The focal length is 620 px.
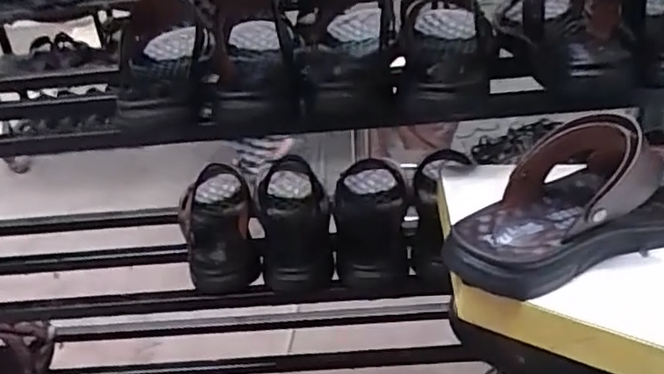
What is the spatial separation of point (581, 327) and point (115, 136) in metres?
0.475

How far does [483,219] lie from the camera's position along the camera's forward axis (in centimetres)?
51.9

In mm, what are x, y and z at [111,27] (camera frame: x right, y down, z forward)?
(-818, -591, 2297)

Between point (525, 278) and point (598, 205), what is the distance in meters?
0.075

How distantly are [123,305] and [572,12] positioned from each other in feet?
2.166

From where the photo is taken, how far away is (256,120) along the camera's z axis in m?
0.628

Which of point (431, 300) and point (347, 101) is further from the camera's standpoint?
point (431, 300)

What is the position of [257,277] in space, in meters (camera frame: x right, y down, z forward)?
(-0.094, 0.114, 0.777)

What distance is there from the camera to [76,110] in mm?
738

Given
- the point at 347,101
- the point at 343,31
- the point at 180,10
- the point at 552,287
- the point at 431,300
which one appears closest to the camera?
the point at 552,287

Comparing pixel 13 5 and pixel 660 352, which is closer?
pixel 660 352

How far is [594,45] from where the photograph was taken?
0.674 m

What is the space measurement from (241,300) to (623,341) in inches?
17.49

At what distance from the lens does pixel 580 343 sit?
18.04 inches

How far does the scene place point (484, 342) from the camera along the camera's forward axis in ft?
3.069

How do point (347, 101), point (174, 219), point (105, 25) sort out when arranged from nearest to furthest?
point (347, 101) < point (174, 219) < point (105, 25)

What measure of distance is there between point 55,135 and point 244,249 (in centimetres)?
28.4

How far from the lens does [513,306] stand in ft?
1.560

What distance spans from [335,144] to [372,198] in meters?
1.001

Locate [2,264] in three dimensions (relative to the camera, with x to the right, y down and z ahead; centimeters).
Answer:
(-45.1, 10.6, 83.1)

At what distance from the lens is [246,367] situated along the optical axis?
950 millimetres

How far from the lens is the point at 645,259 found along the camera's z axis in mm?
513

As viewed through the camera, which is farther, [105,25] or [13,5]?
[105,25]
